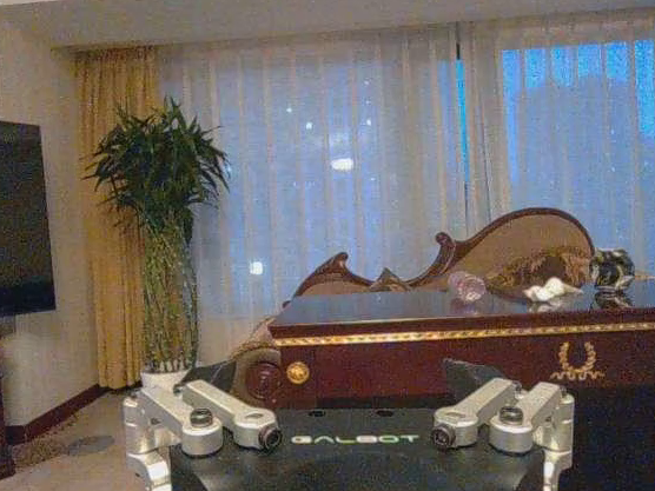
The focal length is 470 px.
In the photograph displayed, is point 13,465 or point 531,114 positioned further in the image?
point 531,114

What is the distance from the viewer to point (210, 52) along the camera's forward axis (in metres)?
3.25

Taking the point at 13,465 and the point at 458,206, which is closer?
the point at 13,465

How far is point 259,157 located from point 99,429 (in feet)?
6.54

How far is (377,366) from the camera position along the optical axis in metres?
0.92

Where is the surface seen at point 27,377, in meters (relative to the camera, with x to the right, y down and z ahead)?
(-1.654, 0.728, 2.475)

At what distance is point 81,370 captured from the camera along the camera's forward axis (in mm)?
2993

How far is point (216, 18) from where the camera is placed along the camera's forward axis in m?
2.72

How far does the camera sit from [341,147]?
10.739 ft

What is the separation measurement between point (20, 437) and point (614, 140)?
4111 mm

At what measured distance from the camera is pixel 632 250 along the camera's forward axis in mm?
3154

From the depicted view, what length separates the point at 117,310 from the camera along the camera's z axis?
3.10 meters

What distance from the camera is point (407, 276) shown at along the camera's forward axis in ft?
10.77

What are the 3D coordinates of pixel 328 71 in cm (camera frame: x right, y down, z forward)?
(0.2, -120.0, 323.8)

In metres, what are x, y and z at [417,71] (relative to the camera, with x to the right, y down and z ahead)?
(0.613, -1.190, 3.224)

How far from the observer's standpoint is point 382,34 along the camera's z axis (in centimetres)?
321.5

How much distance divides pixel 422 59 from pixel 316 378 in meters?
2.85

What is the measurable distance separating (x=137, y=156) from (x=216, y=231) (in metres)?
0.99

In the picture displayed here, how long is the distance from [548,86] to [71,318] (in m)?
3.54

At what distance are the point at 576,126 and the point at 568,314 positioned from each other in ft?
9.21
